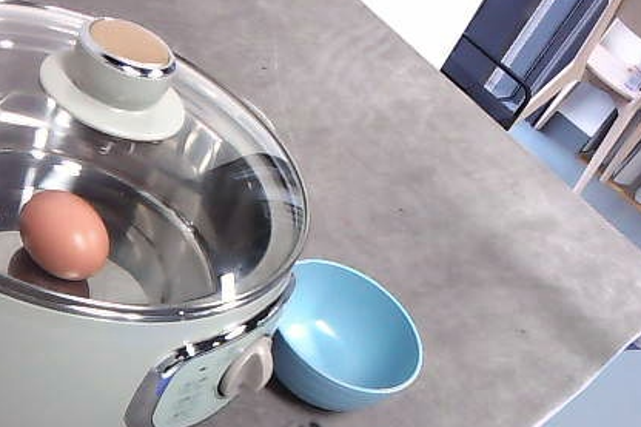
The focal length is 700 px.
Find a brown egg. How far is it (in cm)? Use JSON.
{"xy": [63, 235], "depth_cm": 38.2}
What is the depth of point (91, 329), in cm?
28.6
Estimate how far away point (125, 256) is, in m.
0.454
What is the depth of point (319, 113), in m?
0.793
